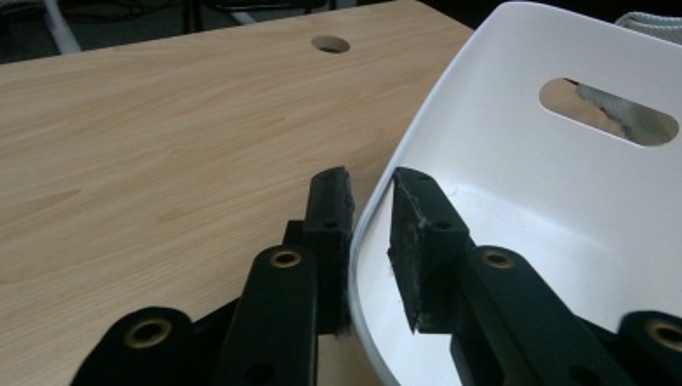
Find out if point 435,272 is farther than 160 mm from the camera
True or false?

false

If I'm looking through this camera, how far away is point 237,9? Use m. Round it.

0.99

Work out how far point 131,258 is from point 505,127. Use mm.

260

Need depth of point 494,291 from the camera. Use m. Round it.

0.06

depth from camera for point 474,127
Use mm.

267

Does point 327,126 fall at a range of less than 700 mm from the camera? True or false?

true

